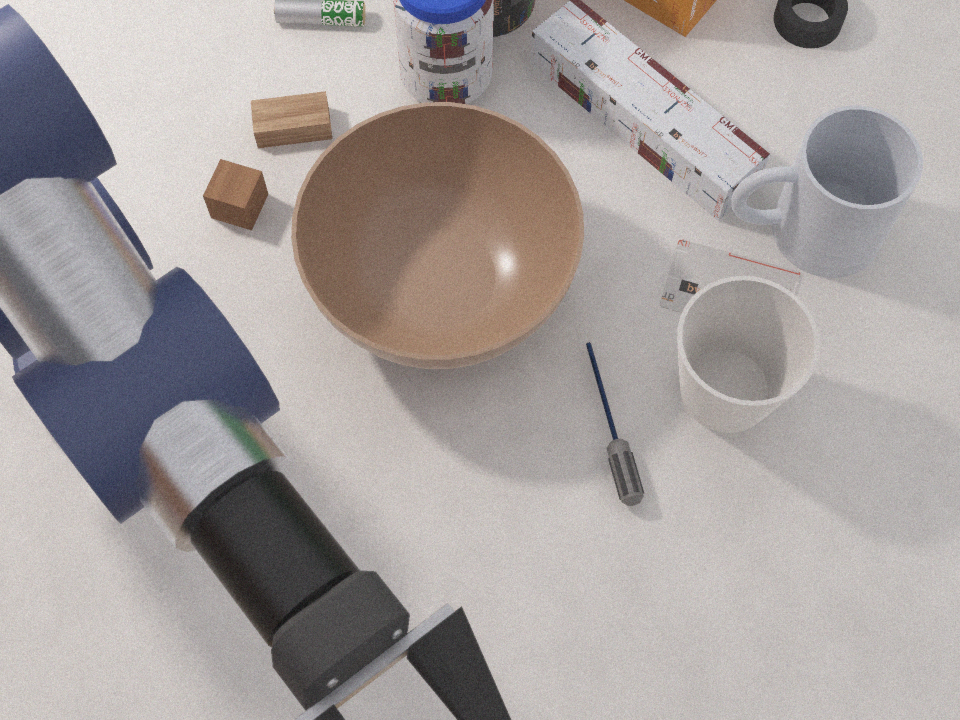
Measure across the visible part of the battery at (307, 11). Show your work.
True size ≈ 6.6 cm
Edge pixels: (274, 10), (365, 13)
Apparent size = √((365 − 274)² + (13 − 10)²) = 91 px
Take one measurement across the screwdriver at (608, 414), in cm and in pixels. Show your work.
True size ≈ 11.4 cm
Edge pixels: (588, 342), (634, 504)
Apparent size = √((634 − 588)² + (504 − 342)²) = 168 px
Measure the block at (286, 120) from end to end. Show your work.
True size ≈ 5.4 cm
Edge pixels: (253, 124), (329, 115)
Apparent size = √((329 − 253)² + (124 − 115)²) = 77 px
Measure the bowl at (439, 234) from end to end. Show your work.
True size ≈ 18.1 cm
Edge pixels: (310, 170), (563, 296)
Apparent size = √((563 − 310)² + (296 − 170)²) = 283 px
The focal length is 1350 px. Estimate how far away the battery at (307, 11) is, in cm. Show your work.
Distance = focal length × true size / apparent size = 1350 × 6.6 / 91 = 97.9 cm
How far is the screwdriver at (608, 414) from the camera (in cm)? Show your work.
Distance = focal length × true size / apparent size = 1350 × 11.4 / 168 = 91.6 cm
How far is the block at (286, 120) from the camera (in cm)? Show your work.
Distance = focal length × true size / apparent size = 1350 × 5.4 / 77 = 94.7 cm
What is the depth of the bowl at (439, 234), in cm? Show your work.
Distance = focal length × true size / apparent size = 1350 × 18.1 / 283 = 86.3 cm
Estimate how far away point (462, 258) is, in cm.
91.9
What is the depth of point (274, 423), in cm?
87.6
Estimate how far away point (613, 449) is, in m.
0.855
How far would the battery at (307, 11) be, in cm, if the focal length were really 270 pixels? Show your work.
Distance = focal length × true size / apparent size = 270 × 6.6 / 91 = 19.6 cm
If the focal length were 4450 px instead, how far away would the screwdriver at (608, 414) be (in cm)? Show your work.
Distance = focal length × true size / apparent size = 4450 × 11.4 / 168 = 302.0 cm
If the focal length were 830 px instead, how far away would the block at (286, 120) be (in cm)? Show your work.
Distance = focal length × true size / apparent size = 830 × 5.4 / 77 = 58.2 cm
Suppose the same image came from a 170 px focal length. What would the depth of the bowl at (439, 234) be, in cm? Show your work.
Distance = focal length × true size / apparent size = 170 × 18.1 / 283 = 10.9 cm
